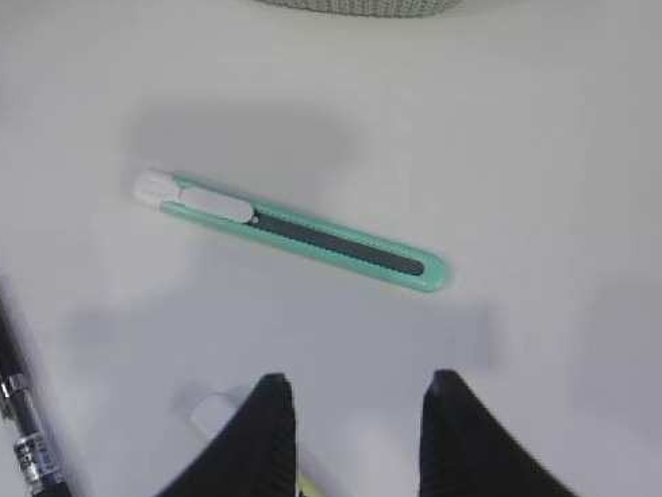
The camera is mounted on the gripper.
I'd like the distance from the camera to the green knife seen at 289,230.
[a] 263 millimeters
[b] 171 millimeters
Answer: a
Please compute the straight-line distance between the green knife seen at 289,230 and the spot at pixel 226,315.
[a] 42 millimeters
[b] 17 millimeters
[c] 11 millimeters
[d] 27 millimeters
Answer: a
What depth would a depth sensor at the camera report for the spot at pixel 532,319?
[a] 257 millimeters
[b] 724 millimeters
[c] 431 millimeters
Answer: a
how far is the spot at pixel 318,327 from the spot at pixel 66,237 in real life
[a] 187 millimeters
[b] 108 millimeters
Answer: b
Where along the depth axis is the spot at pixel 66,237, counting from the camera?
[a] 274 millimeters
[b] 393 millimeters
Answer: a
